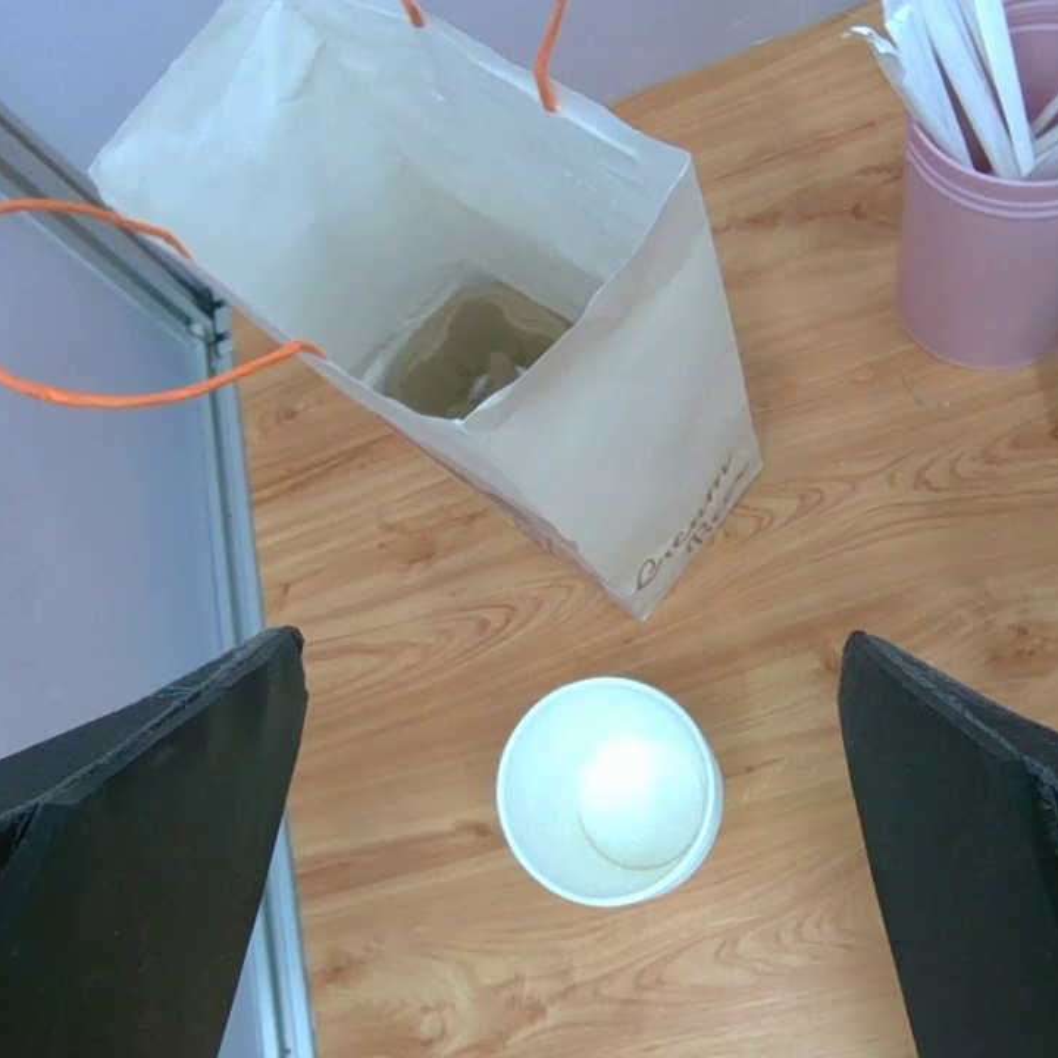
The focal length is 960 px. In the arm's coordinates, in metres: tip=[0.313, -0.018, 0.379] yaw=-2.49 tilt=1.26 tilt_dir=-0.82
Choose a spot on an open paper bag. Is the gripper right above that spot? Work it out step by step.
Open paper bag: at (592, 420)
Where the gripper would land: (770, 832)
Offset right in the picture ≈ -0.038 m
Offset up in the picture ≈ 0.127 m
Picture right, in the arm's axes = (cos(yaw), sin(yaw)) = (cos(-2.49), sin(-2.49)) = (-0.795, -0.606)
Picture up, in the arm's axes = (-sin(yaw), cos(yaw)) = (0.606, -0.795)
Move = offset right × picture right + offset up × picture up = -0.038 × (-0.795, -0.606) + 0.127 × (0.606, -0.795) = (0.107, -0.078) m
Target = tip + move = (0.313, -0.018) + (0.107, -0.078) = (0.420, -0.096) m
Distance to move = √(0.107² + (-0.078)²) = 0.132 m
Lined up (within 0.02 m)? 0.132 ≥ 0.02, so no
